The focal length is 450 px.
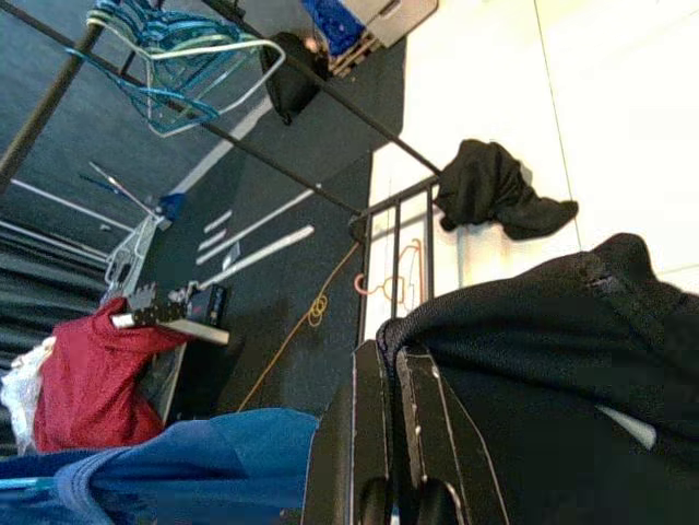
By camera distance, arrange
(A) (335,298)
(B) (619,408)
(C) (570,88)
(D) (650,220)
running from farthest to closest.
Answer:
(A) (335,298) → (C) (570,88) → (D) (650,220) → (B) (619,408)

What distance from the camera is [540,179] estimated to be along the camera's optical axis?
101.5 cm

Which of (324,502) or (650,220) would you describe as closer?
(324,502)

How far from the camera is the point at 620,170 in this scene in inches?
34.75

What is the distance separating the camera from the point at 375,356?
90mm

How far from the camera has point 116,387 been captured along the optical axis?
1341 millimetres

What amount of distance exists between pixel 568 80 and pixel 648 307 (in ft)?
3.75

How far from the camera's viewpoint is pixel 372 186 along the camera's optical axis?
4.923 feet

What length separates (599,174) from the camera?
91.4 centimetres

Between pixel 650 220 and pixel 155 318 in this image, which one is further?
pixel 155 318

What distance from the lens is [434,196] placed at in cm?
114.4

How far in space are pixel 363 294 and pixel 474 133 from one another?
0.55 m

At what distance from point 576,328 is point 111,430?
1.50 metres

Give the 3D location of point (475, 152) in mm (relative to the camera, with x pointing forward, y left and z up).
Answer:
(1025, -282, 253)

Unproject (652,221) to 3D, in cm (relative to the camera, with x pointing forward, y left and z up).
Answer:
(80.5, -54.4, 7.4)

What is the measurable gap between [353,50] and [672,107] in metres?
1.39

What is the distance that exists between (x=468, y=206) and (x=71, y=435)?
132.1 centimetres

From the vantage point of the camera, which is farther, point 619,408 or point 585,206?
point 585,206

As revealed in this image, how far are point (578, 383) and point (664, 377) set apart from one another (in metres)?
0.02

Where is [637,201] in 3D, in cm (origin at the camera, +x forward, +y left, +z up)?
(83.7, -53.6, 11.4)

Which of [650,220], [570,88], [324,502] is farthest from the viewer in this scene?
[570,88]

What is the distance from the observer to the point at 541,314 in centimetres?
10.6

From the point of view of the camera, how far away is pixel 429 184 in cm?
110.0
